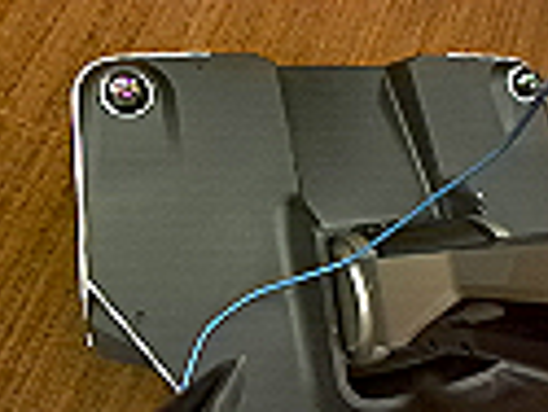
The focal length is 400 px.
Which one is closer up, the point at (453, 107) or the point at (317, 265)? the point at (317, 265)
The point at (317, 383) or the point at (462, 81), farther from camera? the point at (462, 81)
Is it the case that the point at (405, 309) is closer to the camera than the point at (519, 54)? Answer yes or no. yes
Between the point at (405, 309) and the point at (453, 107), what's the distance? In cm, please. approx. 33.6 cm
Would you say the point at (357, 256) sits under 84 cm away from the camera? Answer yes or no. yes
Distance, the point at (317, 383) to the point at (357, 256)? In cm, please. approx. 12.9 cm
